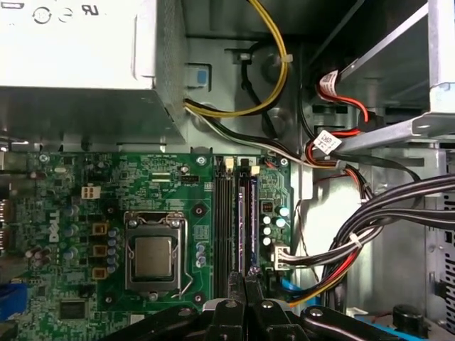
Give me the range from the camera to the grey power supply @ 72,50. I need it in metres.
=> about 0.102 m
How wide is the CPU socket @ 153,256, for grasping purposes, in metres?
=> about 0.047 m
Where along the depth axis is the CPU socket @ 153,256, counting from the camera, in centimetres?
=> about 23.4 cm
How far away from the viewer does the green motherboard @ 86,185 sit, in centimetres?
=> about 23.8 cm
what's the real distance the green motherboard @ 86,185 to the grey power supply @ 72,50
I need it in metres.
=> about 0.160 m
